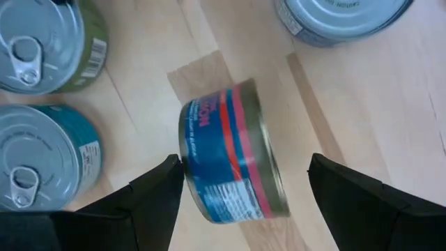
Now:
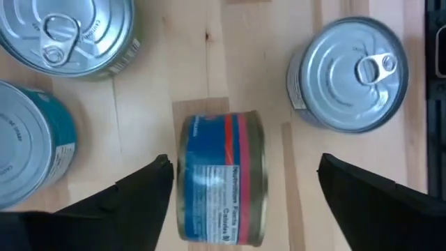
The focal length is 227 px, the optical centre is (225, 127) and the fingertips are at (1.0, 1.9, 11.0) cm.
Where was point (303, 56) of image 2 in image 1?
out of view
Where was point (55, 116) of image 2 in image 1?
[70, 122]
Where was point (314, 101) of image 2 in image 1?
[311, 17]
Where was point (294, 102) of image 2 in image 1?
[289, 26]
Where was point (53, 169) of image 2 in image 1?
[85, 167]
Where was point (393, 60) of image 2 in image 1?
out of view
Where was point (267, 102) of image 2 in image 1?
[262, 38]
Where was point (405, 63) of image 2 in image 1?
out of view
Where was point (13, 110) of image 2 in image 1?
[36, 127]
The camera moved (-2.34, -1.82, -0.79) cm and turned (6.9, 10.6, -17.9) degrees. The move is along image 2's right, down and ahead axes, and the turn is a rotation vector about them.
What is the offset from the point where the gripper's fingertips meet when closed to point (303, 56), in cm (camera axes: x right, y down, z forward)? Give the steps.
Match in image 1: out of view, so can't triangulate
Depth by eye ~ 16.2 cm
Right of the camera = (x - centre x) * depth / focal length = (303 - 225) * 16.2 / 227 = 5.6 cm
Down from the camera = (y - centre y) * depth / focal length = (56 - 127) * 16.2 / 227 = -5.1 cm
Offset = (right, down, depth) - fingertips = (5.6, -5.1, 16.2) - (1.0, 1.9, 11.0) = (4.6, -7.0, 5.2) cm
Would the fingertips close on that exact spot? no
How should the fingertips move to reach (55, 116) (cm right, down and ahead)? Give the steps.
Match in image 1: (70, 122)
Lens distortion: small
Corrected for the turn = (70, 122) rotated by (-6.9, -10.6, 17.9) degrees = (8, 88)
Disparity in x = 8 - 55 = -47 px
Pixels from centre = 8 - 225 = -217 px
Depth = (focal length * move right - pixels from centre * move ahead) / disparity = (227 * (-2.34) - (-217) * (-0.79)) / (-47) = (-531.18 - 171.43) / (-47) = -702.61 / (-47) = 14.9 cm
Right of the camera = (x - centre x) * depth / focal length = (55 - 225) * 14.9 / 227 = -11.2 cm
Down from the camera = (y - centre y) * depth / focal length = (116 - 127) * 14.9 / 227 = -0.7 cm
Offset = (right, down, depth) - fingertips = (-11.2, -0.7, 14.9) - (1.0, 1.9, 11.0) = (-12.2, -2.6, 3.9) cm
Would the fingertips close on that exact spot? no
